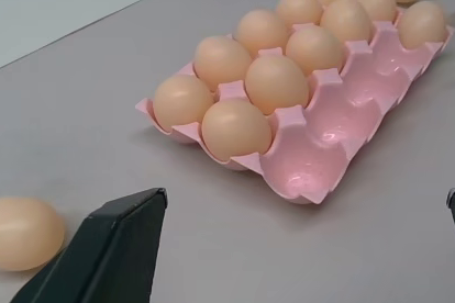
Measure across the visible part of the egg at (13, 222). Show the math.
True size: about 3.7 cm
Edges: (13, 197), (13, 270)
Size in pixels = 270 - 197 = 73 px
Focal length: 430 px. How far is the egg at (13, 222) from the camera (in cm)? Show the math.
Distance from the camera = focal length * true size / size in pixels = 430 * 3.7 / 73 = 21.8 cm
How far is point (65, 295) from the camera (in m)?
0.062
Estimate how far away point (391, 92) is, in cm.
29.2
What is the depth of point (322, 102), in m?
0.279
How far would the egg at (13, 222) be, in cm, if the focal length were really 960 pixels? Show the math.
Distance from the camera = focal length * true size / size in pixels = 960 * 3.7 / 73 = 48.7 cm
